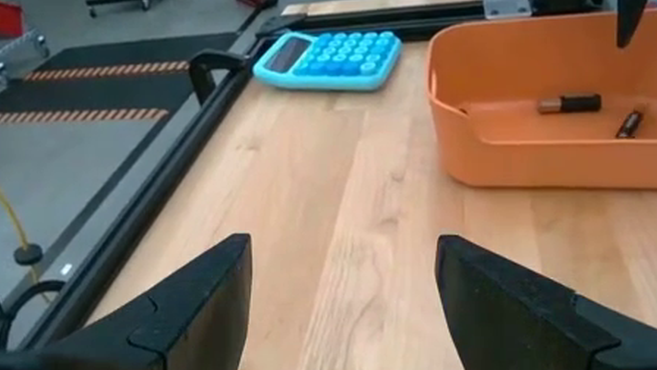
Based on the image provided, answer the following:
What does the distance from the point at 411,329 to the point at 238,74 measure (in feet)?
1.26

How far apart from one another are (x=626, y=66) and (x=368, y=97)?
230 millimetres

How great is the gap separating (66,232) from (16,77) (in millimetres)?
1968

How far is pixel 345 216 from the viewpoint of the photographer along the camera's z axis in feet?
1.22

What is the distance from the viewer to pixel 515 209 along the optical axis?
34.8 cm

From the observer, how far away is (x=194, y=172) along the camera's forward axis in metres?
0.45

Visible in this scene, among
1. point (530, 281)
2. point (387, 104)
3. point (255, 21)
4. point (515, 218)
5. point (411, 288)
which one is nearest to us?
point (530, 281)

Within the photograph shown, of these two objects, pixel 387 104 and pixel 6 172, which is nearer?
pixel 387 104

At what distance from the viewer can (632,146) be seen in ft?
1.01

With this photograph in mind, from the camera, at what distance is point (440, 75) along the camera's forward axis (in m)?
0.42

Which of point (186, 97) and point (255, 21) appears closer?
point (186, 97)

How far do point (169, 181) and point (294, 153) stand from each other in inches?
4.60

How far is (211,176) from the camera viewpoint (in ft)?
1.44

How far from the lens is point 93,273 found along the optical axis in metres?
0.34

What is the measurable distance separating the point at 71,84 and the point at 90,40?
735mm

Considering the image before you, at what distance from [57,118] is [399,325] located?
2.71m

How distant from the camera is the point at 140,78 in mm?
2706

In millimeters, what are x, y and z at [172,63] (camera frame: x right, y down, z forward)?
(-934, -723, 2779)

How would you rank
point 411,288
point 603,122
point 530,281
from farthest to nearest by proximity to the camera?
point 603,122 > point 411,288 > point 530,281

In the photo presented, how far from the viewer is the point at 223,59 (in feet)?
1.87

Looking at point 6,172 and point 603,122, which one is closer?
point 603,122

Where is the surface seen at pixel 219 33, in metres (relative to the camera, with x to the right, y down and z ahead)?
(-0.712, -0.988, 3.036)

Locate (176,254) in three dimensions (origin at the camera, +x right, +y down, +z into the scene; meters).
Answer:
(-0.118, 0.054, 0.366)
